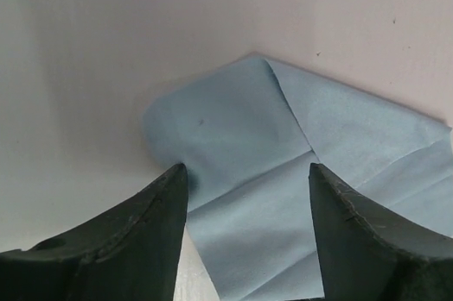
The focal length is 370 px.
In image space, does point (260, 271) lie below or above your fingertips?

below

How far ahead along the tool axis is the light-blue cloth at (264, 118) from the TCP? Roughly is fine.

2 cm

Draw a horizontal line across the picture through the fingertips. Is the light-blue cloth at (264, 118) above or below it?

above

